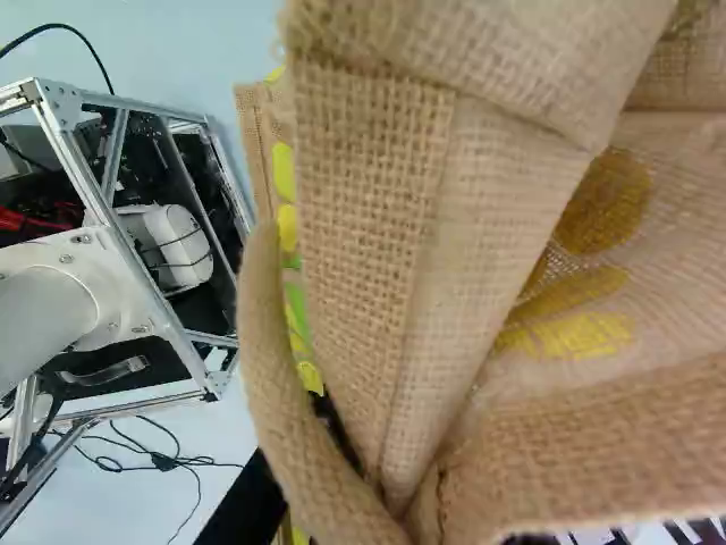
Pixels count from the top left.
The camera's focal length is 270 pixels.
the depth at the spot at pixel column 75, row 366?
Its depth is about 0.504 m.
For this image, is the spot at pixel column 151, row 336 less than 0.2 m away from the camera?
No.
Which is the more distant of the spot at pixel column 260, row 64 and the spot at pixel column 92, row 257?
It's the spot at pixel column 260, row 64.
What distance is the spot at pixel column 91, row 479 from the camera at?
Maybe 1.385 m.
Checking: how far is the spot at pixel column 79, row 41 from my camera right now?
Around 0.675 m.
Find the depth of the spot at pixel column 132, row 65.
0.715 m, roughly.
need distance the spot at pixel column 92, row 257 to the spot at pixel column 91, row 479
Looks like 1.830 m.
